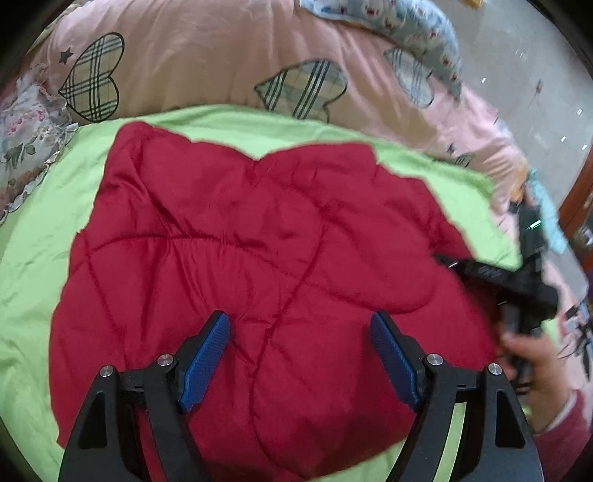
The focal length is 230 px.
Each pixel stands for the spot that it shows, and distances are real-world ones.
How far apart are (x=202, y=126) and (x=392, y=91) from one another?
50.1cm

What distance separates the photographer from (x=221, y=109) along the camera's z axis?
415 millimetres

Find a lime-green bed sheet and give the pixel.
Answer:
[33,259]

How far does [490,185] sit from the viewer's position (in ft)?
2.274

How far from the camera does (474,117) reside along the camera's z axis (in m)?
0.582

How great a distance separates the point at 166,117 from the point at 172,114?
0.62 inches

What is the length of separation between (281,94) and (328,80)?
0.383ft

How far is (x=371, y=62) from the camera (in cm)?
43.1

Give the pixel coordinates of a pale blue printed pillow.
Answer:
[400, 26]

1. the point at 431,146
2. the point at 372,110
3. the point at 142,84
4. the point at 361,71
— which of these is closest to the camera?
the point at 142,84

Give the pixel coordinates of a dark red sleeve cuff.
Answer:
[567, 434]

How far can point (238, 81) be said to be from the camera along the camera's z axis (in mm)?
390

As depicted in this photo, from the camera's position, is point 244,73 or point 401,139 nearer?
point 244,73

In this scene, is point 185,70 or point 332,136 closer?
point 185,70

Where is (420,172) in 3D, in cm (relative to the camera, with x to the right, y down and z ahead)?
(36.2, -23.2, 60.1)

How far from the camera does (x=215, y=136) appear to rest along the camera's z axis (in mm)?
397

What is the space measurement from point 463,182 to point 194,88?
92.2cm

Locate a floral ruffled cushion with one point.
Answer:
[26,141]

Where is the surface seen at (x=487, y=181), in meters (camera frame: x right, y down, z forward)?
(0.782, -0.283, 0.691)

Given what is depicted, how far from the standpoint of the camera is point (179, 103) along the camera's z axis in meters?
0.384

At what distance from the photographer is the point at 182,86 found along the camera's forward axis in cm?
35.6
